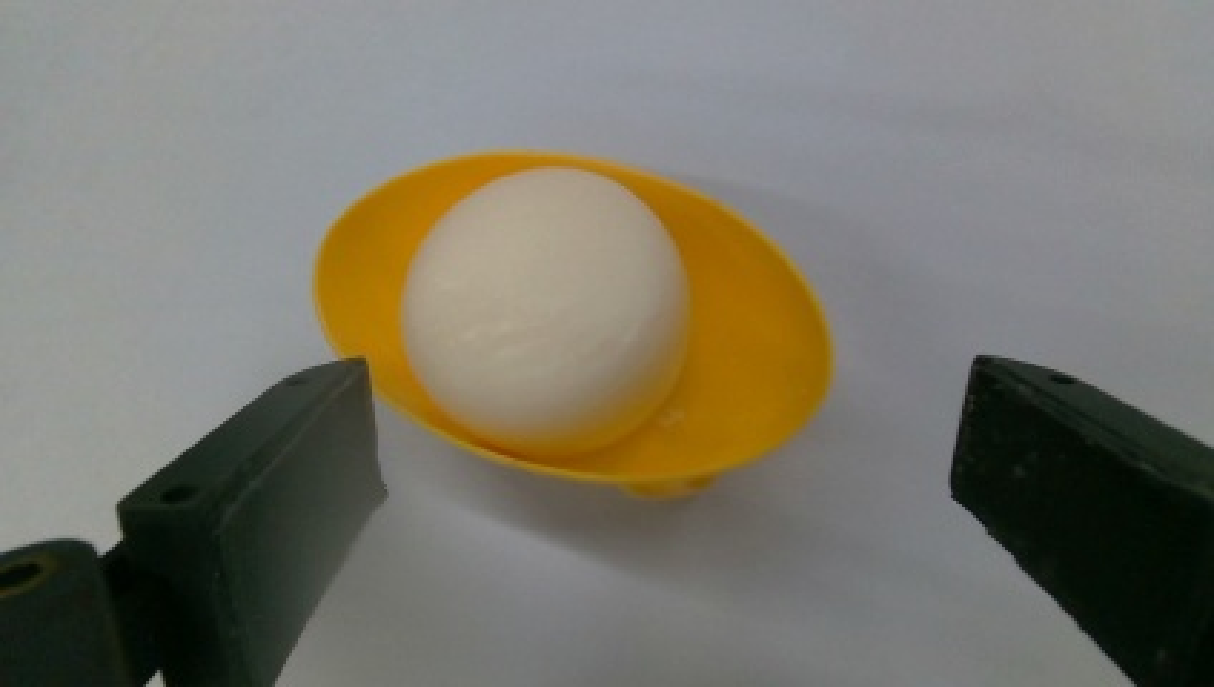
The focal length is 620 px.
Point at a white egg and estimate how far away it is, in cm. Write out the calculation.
Position in the image: (545, 307)
Edges: (402, 310), (688, 310)
Size in the image = 688 - 402 = 286 px
Real size ≈ 6.5 cm
Depth = focal length · real size / size in the image = 620 · 6.5 / 286 = 14.1 cm
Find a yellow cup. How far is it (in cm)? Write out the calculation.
Position in the image: (748, 393)
Edges: (319, 254), (830, 381)
Size in the image = √((830 - 319)² + (381 - 254)²) = 527 px
Real size ≈ 12.9 cm
Depth = focal length · real size / size in the image = 620 · 12.9 / 527 = 15.2 cm
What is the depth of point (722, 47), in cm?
23.0
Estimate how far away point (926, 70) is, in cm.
21.0
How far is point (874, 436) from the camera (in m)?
0.17
